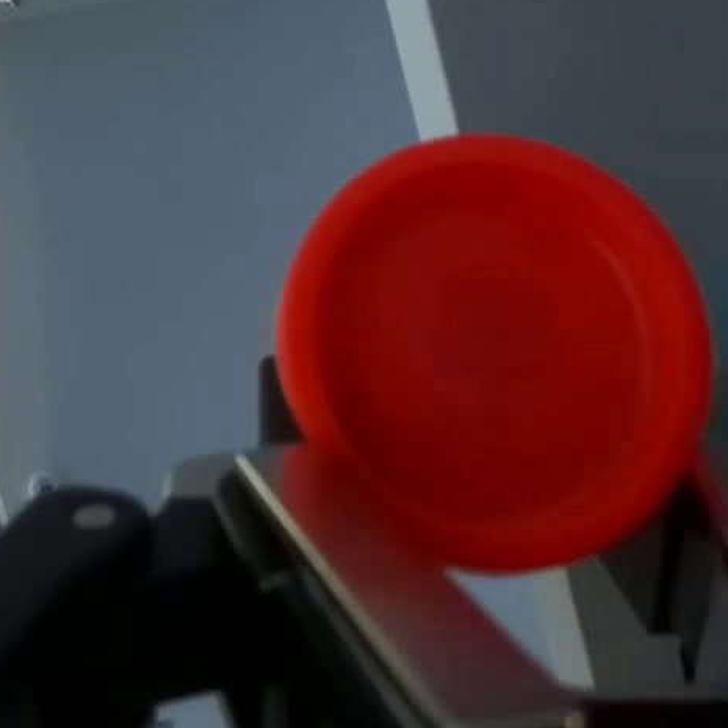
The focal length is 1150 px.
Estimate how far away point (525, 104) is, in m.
0.201
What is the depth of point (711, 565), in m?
0.109
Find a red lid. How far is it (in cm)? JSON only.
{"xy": [493, 357], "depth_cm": 12.9}
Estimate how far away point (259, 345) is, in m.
0.474
